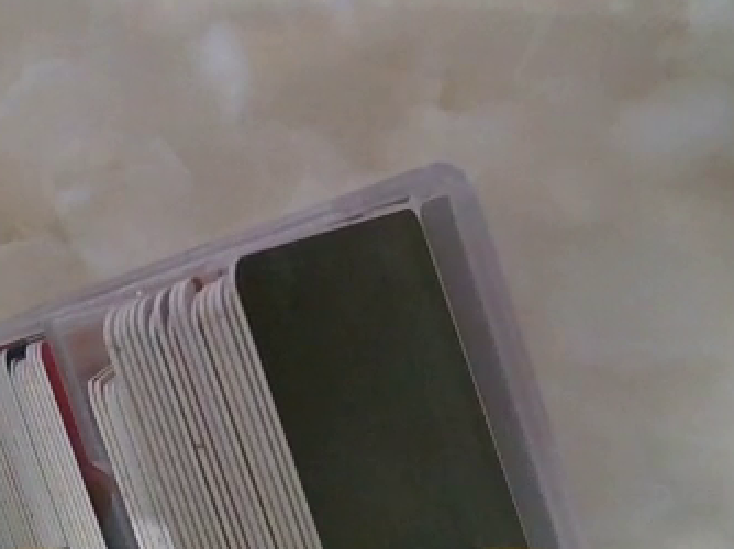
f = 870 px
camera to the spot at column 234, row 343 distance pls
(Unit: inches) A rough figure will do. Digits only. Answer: 4
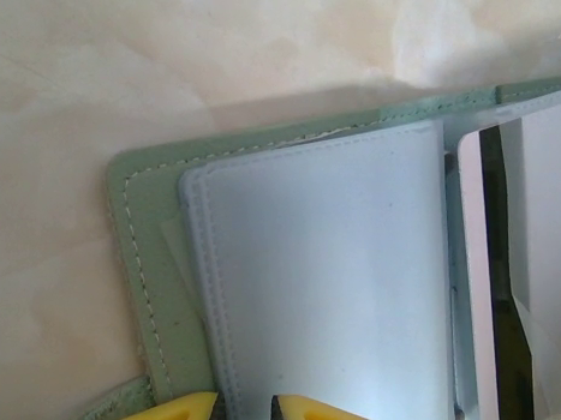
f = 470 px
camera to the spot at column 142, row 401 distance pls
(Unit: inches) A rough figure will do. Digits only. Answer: 3
